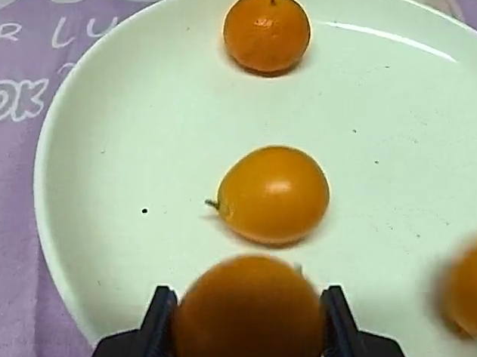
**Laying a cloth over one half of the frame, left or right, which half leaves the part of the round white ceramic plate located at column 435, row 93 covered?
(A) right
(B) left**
A

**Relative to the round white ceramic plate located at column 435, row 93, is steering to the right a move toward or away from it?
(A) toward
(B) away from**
A

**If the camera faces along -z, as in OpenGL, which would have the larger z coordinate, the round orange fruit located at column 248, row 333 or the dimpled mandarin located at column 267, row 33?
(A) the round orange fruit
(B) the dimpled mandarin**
A

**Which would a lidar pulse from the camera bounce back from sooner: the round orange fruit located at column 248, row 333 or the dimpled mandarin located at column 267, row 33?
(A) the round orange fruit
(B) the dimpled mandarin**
A

